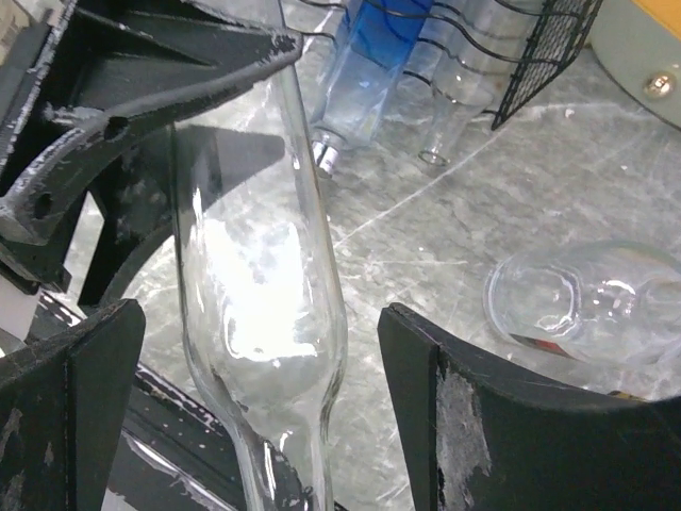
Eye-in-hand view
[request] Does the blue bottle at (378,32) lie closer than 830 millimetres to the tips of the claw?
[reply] Yes
